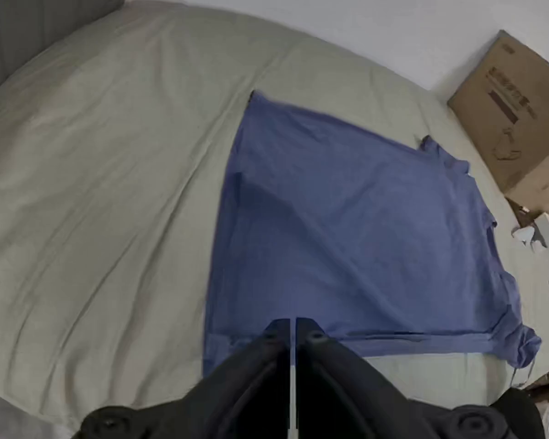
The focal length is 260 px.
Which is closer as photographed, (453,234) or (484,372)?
(484,372)

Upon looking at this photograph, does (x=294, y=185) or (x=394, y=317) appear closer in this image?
(x=394, y=317)

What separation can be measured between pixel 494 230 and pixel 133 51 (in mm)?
991

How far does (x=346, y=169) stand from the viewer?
1.410 feet

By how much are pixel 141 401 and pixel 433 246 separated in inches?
18.54

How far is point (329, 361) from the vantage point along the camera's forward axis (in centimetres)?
7.5

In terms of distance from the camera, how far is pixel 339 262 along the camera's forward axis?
322 mm

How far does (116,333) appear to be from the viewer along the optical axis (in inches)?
8.06

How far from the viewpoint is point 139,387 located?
0.610ft

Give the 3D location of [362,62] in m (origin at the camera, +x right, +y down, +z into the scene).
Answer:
(0.333, -0.607, 0.846)

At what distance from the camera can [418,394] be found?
0.248 metres

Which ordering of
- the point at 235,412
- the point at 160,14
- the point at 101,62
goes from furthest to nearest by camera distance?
1. the point at 160,14
2. the point at 101,62
3. the point at 235,412

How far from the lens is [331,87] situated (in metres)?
0.602

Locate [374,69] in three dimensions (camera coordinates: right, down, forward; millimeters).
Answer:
(378, -582, 848)

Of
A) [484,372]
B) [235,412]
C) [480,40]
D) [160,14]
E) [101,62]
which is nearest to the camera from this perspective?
[235,412]

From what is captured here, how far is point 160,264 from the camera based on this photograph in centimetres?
25.6

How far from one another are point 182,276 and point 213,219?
0.258ft

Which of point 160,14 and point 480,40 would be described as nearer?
point 160,14

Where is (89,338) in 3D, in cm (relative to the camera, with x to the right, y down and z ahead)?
(-17.8, 11.3, 19.3)

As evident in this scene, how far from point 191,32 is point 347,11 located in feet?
2.008

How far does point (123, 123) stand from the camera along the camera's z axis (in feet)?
1.120

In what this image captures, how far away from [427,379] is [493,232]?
46.3 centimetres

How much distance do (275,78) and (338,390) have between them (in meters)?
0.600
